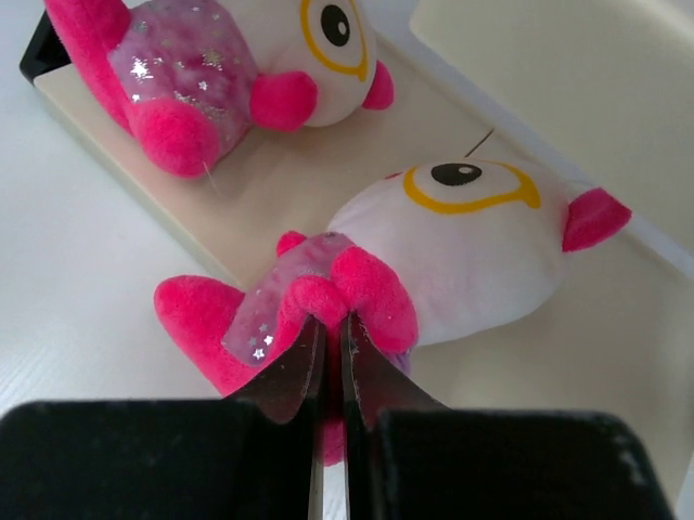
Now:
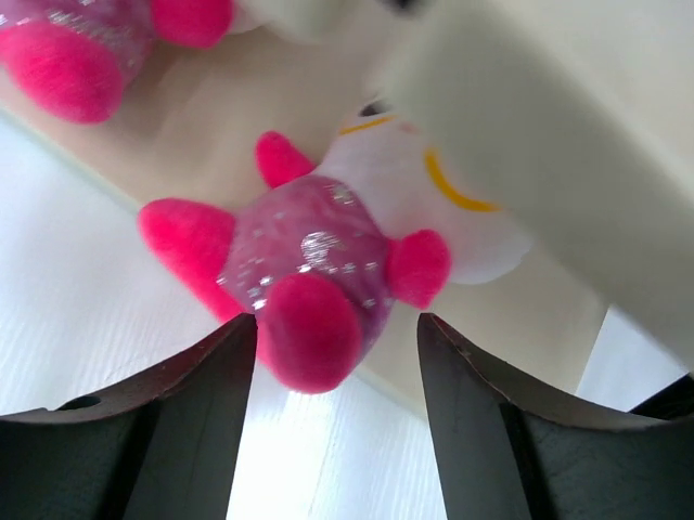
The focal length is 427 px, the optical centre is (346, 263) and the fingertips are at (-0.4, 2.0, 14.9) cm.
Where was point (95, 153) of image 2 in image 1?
[187, 208]
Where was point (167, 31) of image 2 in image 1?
[260, 116]
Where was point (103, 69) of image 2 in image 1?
[206, 131]
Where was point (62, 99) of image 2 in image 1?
[169, 148]
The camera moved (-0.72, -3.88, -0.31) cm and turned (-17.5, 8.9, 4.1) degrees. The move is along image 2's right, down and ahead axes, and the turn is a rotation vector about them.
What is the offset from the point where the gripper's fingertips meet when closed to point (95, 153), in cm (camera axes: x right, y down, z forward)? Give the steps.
Match in image 1: (187, 208)
Lens distortion: small
Corrected for the turn = (187, 208) rotated by (17.5, -8.9, -4.1) degrees = (77, 71)
Shift in y = 71 - 153 = -82 px
Pixels from centre = 71 - 263 = -192 px
Depth = (focal length * move down - pixels from centre * move ahead) / shift = (427 * (-3.88) - (-192) * (-0.31)) / (-82) = (-1656.76 - 59.52) / (-82) = -1716.28 / (-82) = 20.9 cm
Right of the camera ≈ -12.4 cm
Down from the camera ≈ -5.5 cm
From the fingertips = (right, down, depth) - fingertips = (-12.4, -5.5, 20.9) - (-0.4, 2.0, 14.9) = (-12.0, -7.5, 6.0) cm
Between the fingers? no
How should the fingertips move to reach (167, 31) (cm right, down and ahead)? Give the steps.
Match in image 1: (260, 116)
Lens distortion: small
Corrected for the turn = (260, 116) rotated by (17.5, -8.9, -4.1) degrees = (147, -55)
Shift in y = -55 - 31 = -86 px
Pixels from centre = -55 - 263 = -318 px
Depth = (focal length * move down - pixels from centre * move ahead) / shift = (427 * (-3.88) - (-318) * (-0.31)) / (-86) = (-1656.76 - 98.58) / (-86) = -1755.34 / (-86) = 20.4 cm
Right of the camera ≈ -8.7 cm
Down from the camera ≈ -11.2 cm
From the fingertips = (right, down, depth) - fingertips = (-8.7, -11.2, 20.4) - (-0.4, 2.0, 14.9) = (-8.3, -13.2, 5.5) cm
Between the fingers? no
